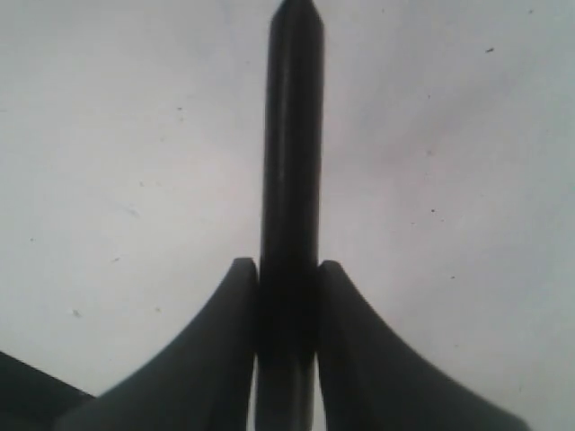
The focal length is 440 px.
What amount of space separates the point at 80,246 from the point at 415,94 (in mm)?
136

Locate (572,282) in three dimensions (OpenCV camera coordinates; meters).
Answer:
(0.151, 0.045, 0.236)

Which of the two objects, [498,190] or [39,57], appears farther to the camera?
[498,190]

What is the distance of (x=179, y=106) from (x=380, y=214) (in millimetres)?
93

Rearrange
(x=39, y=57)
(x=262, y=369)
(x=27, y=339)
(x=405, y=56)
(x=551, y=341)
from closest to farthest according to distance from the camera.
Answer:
(x=262, y=369)
(x=39, y=57)
(x=405, y=56)
(x=27, y=339)
(x=551, y=341)

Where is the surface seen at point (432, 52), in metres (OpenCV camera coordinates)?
(0.051, -0.050, 0.156)

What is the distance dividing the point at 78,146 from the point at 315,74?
84mm

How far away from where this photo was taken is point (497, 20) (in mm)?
155

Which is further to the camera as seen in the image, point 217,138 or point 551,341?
point 551,341

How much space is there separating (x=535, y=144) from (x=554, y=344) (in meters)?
0.144

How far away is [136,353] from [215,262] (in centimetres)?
6.0

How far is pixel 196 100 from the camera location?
0.481 feet

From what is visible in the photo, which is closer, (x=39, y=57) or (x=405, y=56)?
(x=39, y=57)

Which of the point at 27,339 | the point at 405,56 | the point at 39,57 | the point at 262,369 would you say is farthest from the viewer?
the point at 27,339

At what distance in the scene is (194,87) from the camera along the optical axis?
145 millimetres

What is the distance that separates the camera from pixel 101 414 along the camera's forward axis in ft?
0.203

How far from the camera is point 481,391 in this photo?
27.3cm

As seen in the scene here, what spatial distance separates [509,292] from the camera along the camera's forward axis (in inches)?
9.06

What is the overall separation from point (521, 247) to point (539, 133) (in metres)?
0.060

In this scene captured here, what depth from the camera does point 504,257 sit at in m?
0.216

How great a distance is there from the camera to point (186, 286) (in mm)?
185

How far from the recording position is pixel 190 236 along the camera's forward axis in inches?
6.82

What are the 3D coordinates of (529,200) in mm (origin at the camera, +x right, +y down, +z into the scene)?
(109, 2, 200)
